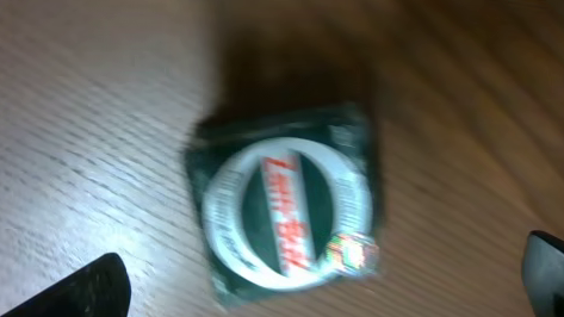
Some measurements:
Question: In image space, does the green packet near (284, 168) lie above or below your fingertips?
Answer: above

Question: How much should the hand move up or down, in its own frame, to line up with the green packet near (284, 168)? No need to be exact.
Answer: 9 millimeters up

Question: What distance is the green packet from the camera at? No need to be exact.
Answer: ~126 millimeters

